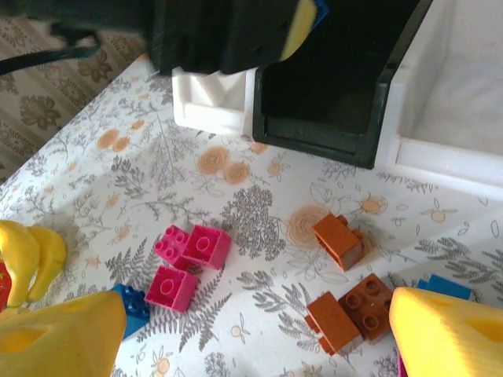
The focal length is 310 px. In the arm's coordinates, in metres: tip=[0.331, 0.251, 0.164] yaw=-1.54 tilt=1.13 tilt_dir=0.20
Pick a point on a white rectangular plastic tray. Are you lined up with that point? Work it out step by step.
White rectangular plastic tray: at (416, 151)
Going straight down, the gripper lands at: (334, 368)
Error right in the image ≈ 0.089 m
Error up in the image ≈ 0.123 m
Image right, in the arm's axes = (cos(yaw), sin(yaw)) = (cos(-1.54), sin(-1.54)) = (0.031, -1.000)
Image up, in the arm's axes = (-sin(yaw), cos(yaw)) = (1.000, 0.031)
Move = error right × image right + error up × image up = 0.089 × (0.031, -1.000) + 0.123 × (1.000, 0.031) = (0.126, -0.085) m
New position = tip + move = (0.331, 0.251) + (0.126, -0.085) = (0.457, 0.166) m
Distance to move = √(0.126² + (-0.085)²) = 0.152 m
Lined up (within 0.02 m)? 0.152 ≥ 0.02, so no
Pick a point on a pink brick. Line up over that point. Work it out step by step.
Pink brick: at (171, 290)
Going straight down, the gripper lands at: (334, 368)
Error right in the image ≈ -0.120 m
Error up in the image ≈ 0.062 m
Image right, in the arm's axes = (cos(yaw), sin(yaw)) = (cos(-1.54), sin(-1.54)) = (0.031, -1.000)
Image up, in the arm's axes = (-sin(yaw), cos(yaw)) = (1.000, 0.031)
Move = error right × image right + error up × image up = -0.120 × (0.031, -1.000) + 0.062 × (1.000, 0.031) = (0.058, 0.122) m
New position = tip + move = (0.331, 0.251) + (0.058, 0.122) = (0.389, 0.373) m
Distance to move = √(0.058² + 0.122²) = 0.135 m
Lined up before moving (within 0.02 m)? 0.135 ≥ 0.02, so no
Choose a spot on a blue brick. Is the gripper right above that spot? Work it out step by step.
Blue brick: at (134, 298)
Going straight down, the gripper lands at: (334, 368)
Error right in the image ≈ -0.160 m
Error up in the image ≈ 0.061 m
Image right, in the arm's axes = (cos(yaw), sin(yaw)) = (cos(-1.54), sin(-1.54)) = (0.031, -1.000)
Image up, in the arm's axes = (-sin(yaw), cos(yaw)) = (1.000, 0.031)
Move = error right × image right + error up × image up = -0.160 × (0.031, -1.000) + 0.061 × (1.000, 0.031) = (0.056, 0.162) m
New position = tip + move = (0.331, 0.251) + (0.056, 0.162) = (0.387, 0.413) m
Distance to move = √(0.056² + 0.162²) = 0.171 m
Lined up (within 0.02 m)? 0.171 ≥ 0.02, so no
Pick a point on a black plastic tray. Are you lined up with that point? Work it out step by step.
Black plastic tray: at (320, 104)
Going straight down, the gripper lands at: (334, 368)
Error right in the image ≈ 0.032 m (measured in the arm's xy plane; from this camera angle, the point appears left of the landing spot)
Error up in the image ≈ 0.249 m
Image right, in the arm's axes = (cos(yaw), sin(yaw)) = (cos(-1.54), sin(-1.54)) = (0.031, -1.000)
Image up, in the arm's axes = (-sin(yaw), cos(yaw)) = (1.000, 0.031)
Move = error right × image right + error up × image up = 0.032 × (0.031, -1.000) + 0.249 × (1.000, 0.031) = (0.250, -0.024) m
New position = tip + move = (0.331, 0.251) + (0.250, -0.024) = (0.581, 0.227) m
Distance to move = √(0.250² + (-0.024)²) = 0.251 m
Lined up (within 0.02 m)? 0.251 ≥ 0.02, so no
